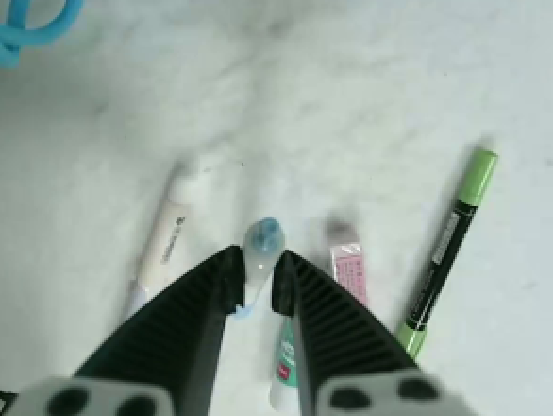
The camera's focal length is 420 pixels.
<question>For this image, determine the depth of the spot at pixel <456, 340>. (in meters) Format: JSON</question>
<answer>{"answer_m": 0.236}</answer>
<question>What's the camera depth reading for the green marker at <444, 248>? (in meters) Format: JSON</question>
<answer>{"answer_m": 0.211}</answer>
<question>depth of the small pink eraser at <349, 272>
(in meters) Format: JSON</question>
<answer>{"answer_m": 0.215}</answer>
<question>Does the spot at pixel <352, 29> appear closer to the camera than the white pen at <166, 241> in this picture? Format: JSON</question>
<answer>{"answer": true}</answer>
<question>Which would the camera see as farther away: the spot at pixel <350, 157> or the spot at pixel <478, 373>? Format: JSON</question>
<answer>{"answer": "spot at pixel <478, 373>"}</answer>
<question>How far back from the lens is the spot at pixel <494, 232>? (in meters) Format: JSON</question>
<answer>{"answer_m": 0.210}</answer>
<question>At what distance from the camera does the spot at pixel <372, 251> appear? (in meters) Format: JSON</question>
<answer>{"answer_m": 0.214}</answer>
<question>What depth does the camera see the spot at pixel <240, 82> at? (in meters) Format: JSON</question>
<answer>{"answer_m": 0.180}</answer>
